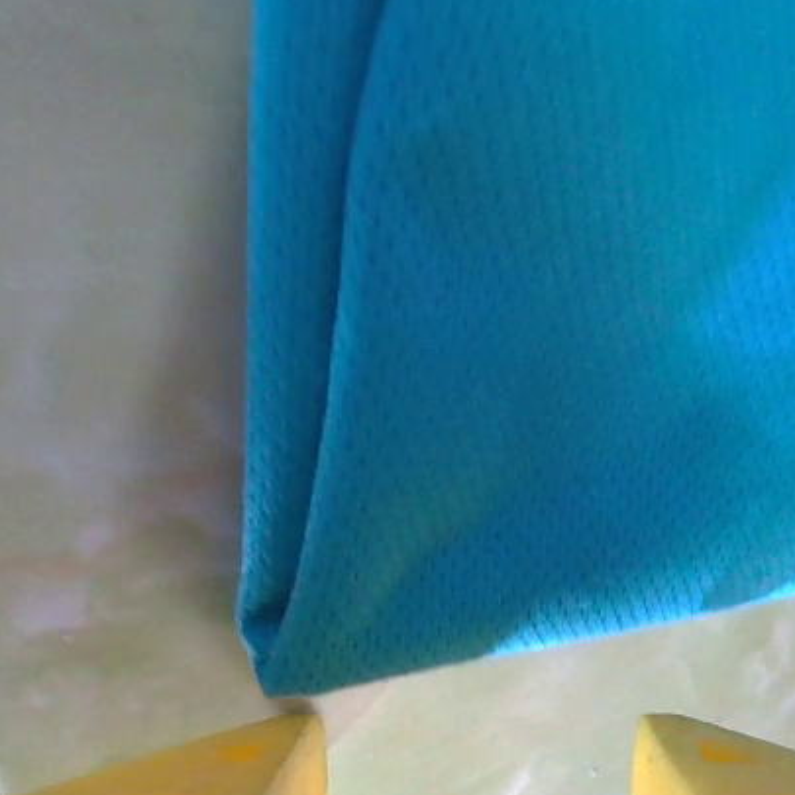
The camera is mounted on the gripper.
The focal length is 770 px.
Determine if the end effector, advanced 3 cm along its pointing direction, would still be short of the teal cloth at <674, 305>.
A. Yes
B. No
B
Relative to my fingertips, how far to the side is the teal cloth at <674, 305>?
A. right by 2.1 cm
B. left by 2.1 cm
A
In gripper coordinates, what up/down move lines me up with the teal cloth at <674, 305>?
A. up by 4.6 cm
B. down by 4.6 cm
A
